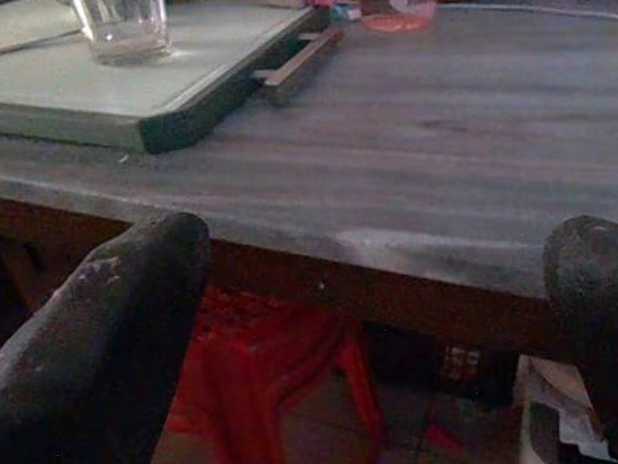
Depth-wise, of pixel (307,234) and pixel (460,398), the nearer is pixel (307,234).
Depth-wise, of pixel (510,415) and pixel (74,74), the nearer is pixel (74,74).
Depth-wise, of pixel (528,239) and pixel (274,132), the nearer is pixel (528,239).
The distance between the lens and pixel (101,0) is 360 mm.
